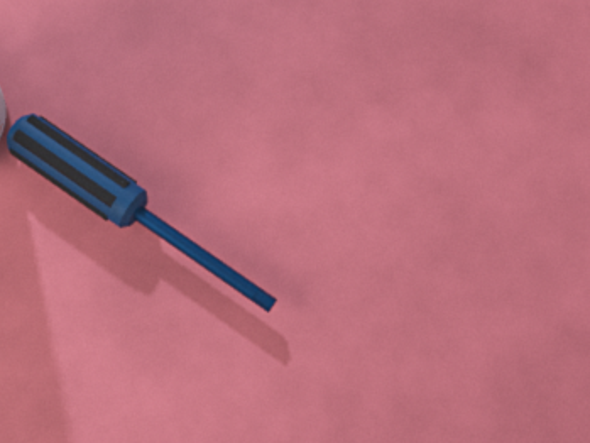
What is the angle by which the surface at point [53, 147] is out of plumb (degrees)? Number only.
83
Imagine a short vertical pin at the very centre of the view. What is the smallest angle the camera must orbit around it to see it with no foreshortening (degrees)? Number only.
76
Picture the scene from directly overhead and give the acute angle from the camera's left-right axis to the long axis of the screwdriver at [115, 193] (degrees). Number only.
34
